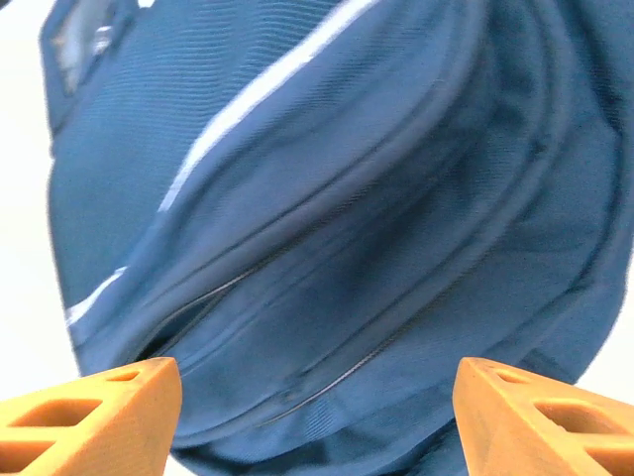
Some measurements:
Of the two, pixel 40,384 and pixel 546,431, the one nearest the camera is pixel 546,431.
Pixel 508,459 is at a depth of 6.9 centimetres.
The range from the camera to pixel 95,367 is 17.7 centimetres.
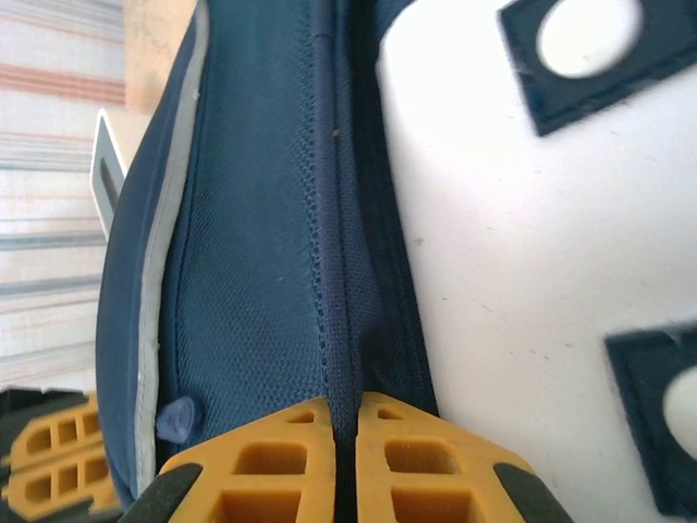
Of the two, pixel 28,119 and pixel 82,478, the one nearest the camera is pixel 82,478.
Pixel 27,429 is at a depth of 19.5 centimetres.
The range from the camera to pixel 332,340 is 8.9 centimetres.
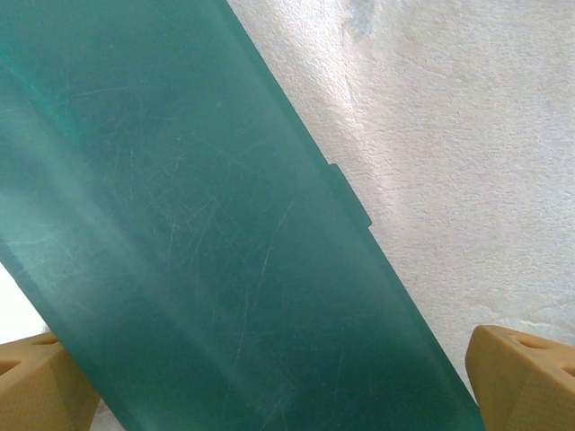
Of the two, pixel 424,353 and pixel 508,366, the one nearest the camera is pixel 508,366.
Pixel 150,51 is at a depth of 8.9 centimetres.
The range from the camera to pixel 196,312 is 8.7 centimetres.
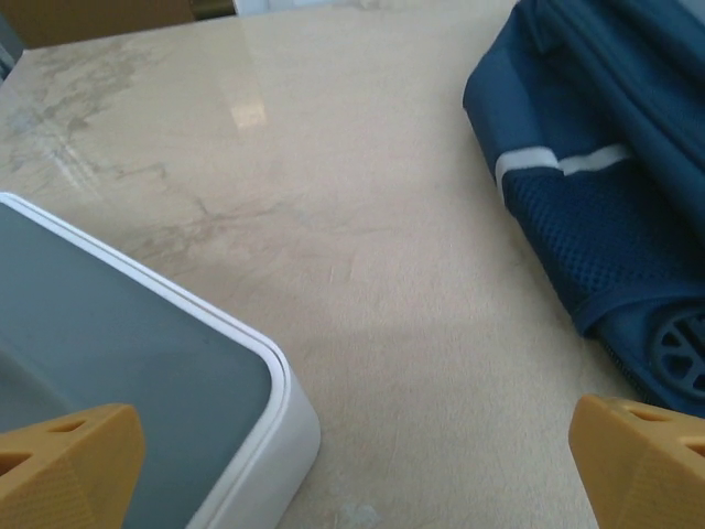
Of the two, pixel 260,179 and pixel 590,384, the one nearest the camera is pixel 590,384.
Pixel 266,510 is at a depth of 13.6 centimetres.
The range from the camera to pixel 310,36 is 35.3 centimetres.
